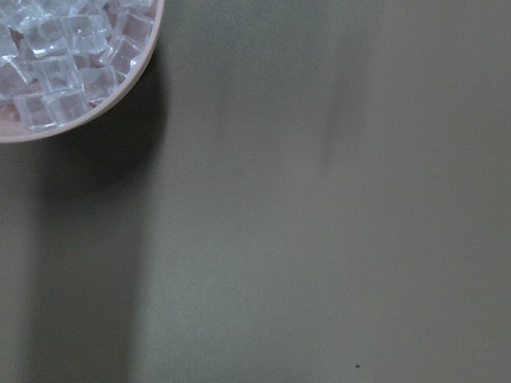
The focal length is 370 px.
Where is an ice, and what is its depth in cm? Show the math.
Pixel: (100, 81)
Opposite edges: (84, 88), (116, 79)
Size in the image = sqrt((116 - 84)^2 + (88 - 79)^2) = 33 px
Actual size ≈ 2.3 cm
Distance from the camera = focal length * actual size / size in the image = 370 * 2.3 / 33 = 25.8 cm
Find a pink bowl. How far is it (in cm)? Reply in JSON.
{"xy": [8, 119], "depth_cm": 27.4}
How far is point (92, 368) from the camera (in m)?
0.339
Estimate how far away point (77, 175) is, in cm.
32.2
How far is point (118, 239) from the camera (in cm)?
33.1
